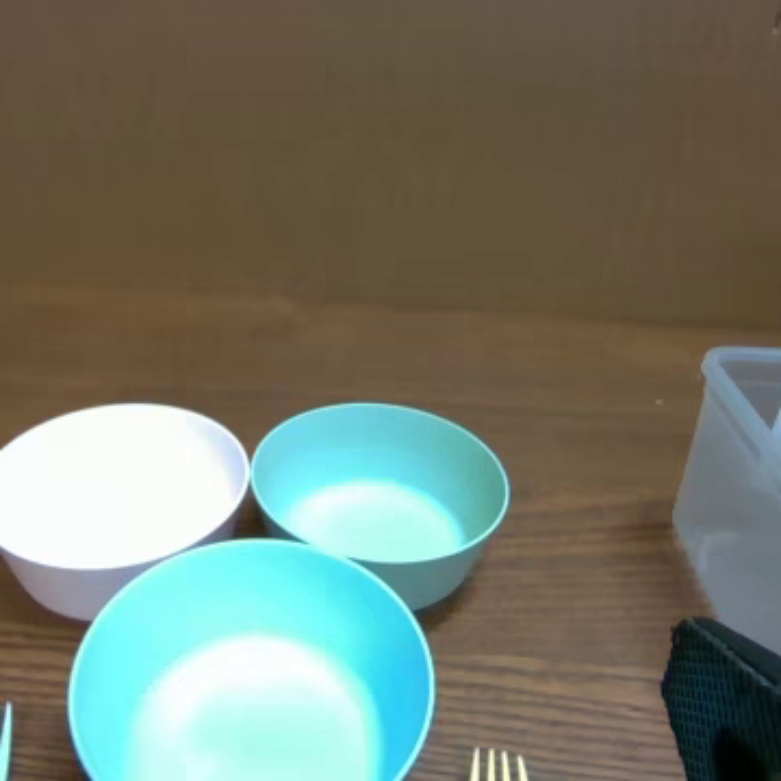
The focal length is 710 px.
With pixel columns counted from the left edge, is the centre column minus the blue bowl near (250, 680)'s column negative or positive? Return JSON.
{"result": "positive"}

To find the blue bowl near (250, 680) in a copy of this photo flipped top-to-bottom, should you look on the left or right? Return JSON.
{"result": "left"}

